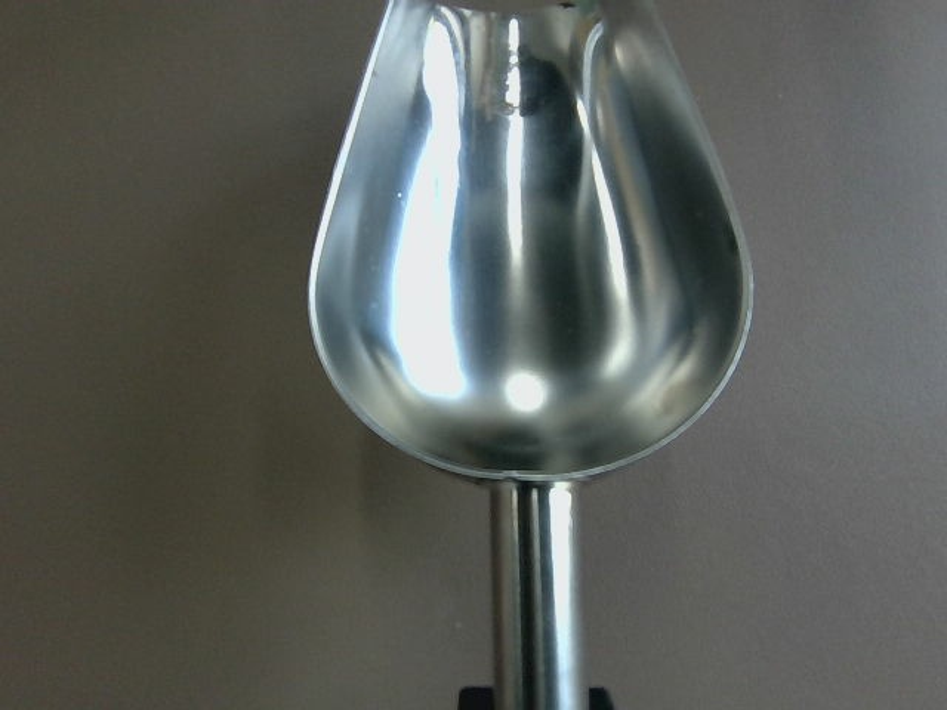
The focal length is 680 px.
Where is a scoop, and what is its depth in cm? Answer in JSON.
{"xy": [530, 284], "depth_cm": 14.3}
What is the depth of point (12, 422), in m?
0.225
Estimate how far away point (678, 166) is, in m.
0.167
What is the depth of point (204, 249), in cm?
23.0
